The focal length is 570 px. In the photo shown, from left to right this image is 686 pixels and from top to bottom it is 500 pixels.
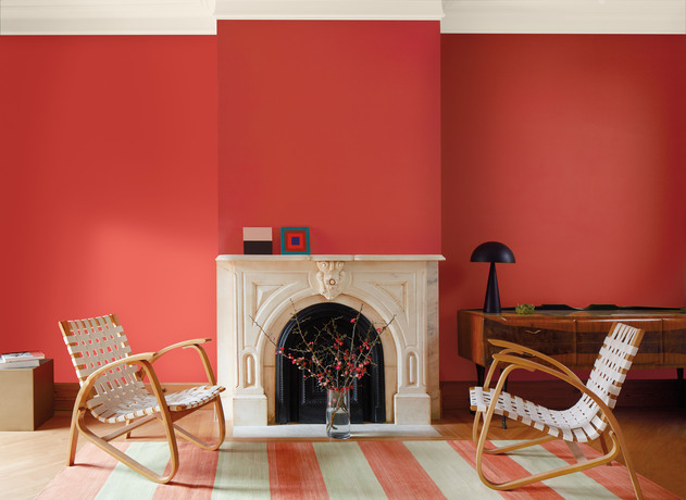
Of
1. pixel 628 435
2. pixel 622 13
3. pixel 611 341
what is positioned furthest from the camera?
pixel 622 13

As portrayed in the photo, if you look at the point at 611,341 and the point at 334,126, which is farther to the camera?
the point at 334,126

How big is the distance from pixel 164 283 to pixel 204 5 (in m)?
2.26

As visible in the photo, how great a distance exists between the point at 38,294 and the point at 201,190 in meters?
1.57

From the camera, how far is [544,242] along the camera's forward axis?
482 cm

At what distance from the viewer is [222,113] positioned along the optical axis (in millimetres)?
4277

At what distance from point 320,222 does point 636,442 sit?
2654 millimetres

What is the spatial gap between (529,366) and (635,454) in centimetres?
124

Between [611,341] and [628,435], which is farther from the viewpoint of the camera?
[628,435]

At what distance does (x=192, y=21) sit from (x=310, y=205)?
1866 millimetres

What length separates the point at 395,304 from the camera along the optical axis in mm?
4293

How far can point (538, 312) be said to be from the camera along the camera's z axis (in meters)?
4.48

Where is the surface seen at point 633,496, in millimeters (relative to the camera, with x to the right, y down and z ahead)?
(1428, 1212, 2820)

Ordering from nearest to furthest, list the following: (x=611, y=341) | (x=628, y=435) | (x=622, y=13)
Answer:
(x=611, y=341)
(x=628, y=435)
(x=622, y=13)

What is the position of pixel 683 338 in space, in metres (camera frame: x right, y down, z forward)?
(2.46, 0.64, 4.14)

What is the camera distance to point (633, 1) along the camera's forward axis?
15.1 ft

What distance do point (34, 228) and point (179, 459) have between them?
249 centimetres

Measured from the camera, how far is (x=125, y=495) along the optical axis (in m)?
2.83

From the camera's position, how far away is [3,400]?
405 cm

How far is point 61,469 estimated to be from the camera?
3252 millimetres

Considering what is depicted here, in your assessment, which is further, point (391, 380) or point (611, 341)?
point (391, 380)

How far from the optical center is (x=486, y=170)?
4801 mm

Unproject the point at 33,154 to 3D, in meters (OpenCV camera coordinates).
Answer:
(-2.54, -0.78, 4.70)
